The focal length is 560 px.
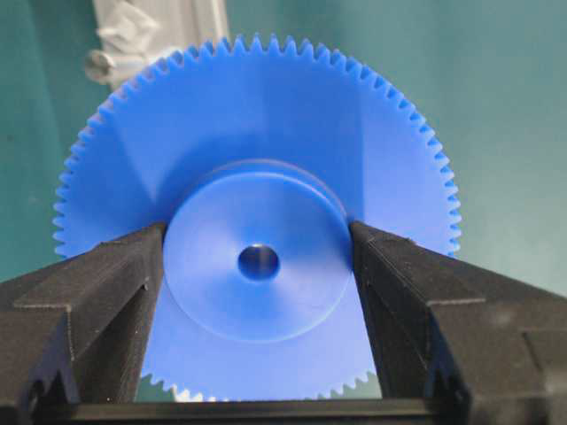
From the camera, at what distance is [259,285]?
16.1 centimetres

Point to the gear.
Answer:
(267, 124)

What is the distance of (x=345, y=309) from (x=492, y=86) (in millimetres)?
184

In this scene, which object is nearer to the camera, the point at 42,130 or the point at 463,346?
the point at 463,346

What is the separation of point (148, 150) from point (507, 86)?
0.214 metres

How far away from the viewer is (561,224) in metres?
0.311

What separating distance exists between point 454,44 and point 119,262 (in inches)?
9.09

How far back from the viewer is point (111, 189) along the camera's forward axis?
6.47 inches

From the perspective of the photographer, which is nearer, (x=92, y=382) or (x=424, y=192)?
(x=92, y=382)

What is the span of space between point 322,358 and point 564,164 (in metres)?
0.204

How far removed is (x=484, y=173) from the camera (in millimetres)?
307

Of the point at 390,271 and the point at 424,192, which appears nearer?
the point at 390,271

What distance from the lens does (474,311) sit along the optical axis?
0.311 feet

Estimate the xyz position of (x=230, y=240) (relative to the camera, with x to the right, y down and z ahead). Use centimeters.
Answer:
(-1.2, 0.9, 15.7)

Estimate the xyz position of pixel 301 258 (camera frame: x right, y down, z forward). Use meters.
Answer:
(0.008, 0.014, 0.159)

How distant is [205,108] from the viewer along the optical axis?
15.7cm

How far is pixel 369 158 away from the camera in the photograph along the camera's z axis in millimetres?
162

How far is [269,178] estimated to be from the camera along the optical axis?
0.494 ft
